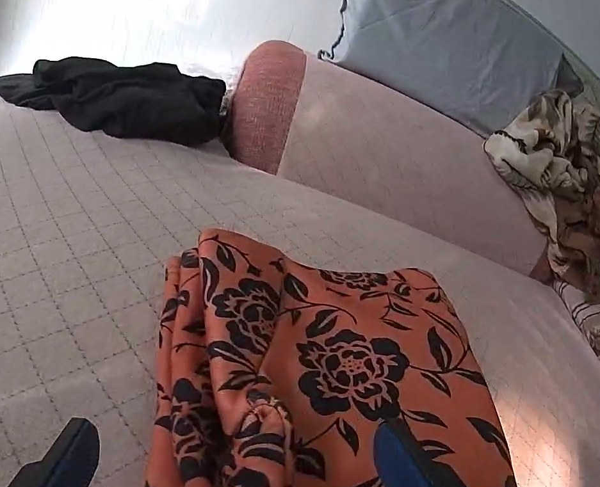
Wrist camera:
Tell me: the spot at pixel <98, 255> or the spot at pixel <133, 201>, which is nearer the camera?
The spot at pixel <98, 255>
what depth is the spot at pixel <434, 47> at
Measure in meters.
0.742m
Can you tell if the spot at pixel <96, 127> is closer to the camera than the spot at pixel <48, 287>? Return a boolean.
False
what is distance of the spot at pixel <316, 51> to the camera
Measure in meters.
0.839m
Range to the spot at pixel <176, 356>? Measure in meters.
0.212m
What is the true 3D distance from the spot at pixel <133, 201> to the spot at pixel <98, 255>? Measure in meters.
0.114m
Q: distance between the spot at pixel <176, 356> and the spot at pixel <316, 51>? Measure in meters.
0.819m
